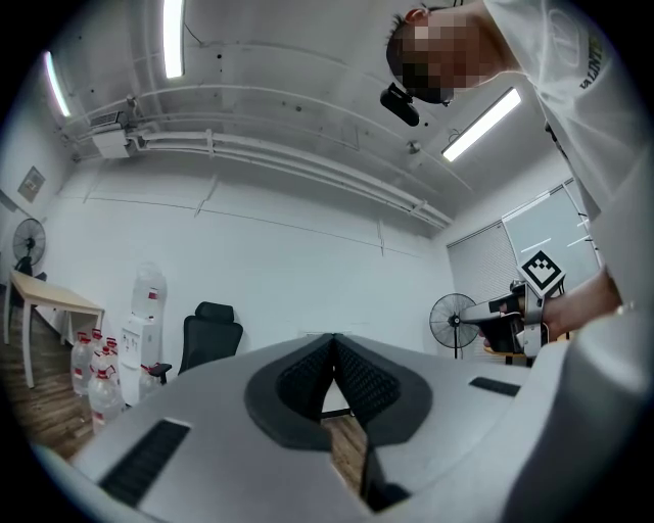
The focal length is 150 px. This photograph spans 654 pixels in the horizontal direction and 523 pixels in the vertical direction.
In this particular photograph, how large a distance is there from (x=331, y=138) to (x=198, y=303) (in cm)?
243.8

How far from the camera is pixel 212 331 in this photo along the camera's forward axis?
3.496 ft

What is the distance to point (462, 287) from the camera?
2123mm

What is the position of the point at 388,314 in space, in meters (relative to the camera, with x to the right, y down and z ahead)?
(0.772, 0.720, 1.889)

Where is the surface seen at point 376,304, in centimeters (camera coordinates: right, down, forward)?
(59.2, 58.0, 187.2)

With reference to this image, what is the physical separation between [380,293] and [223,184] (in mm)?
2533

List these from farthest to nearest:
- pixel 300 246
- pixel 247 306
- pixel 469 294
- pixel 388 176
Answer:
pixel 388 176 → pixel 469 294 → pixel 300 246 → pixel 247 306

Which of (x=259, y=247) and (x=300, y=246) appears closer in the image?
(x=259, y=247)

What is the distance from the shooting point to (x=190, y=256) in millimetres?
1273

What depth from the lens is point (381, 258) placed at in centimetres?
215.6

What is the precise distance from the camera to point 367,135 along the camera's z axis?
201.7cm

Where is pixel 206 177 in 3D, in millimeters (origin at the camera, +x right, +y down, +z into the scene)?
(-1660, -1113, 1604)

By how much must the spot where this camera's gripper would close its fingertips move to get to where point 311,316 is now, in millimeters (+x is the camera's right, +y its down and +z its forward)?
(-205, 540, 1434)

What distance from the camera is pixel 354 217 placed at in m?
2.24

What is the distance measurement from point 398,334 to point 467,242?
196.4 cm

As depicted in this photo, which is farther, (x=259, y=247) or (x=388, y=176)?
(x=388, y=176)

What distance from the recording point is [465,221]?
217.2 cm

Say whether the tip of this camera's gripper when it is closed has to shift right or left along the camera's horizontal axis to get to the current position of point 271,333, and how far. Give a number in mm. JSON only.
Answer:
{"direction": "left", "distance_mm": 575}

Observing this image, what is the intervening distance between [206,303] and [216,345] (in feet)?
1.27

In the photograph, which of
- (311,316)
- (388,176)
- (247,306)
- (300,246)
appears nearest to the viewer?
(247,306)

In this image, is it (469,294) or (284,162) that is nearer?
(284,162)

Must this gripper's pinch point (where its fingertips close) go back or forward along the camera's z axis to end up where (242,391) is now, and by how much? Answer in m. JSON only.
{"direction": "back", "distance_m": 0.062}

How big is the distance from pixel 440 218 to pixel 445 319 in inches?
66.07

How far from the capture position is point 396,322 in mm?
1893

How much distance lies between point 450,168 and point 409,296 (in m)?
2.41

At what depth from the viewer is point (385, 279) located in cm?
206.0

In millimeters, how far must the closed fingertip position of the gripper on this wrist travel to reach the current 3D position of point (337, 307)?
1645
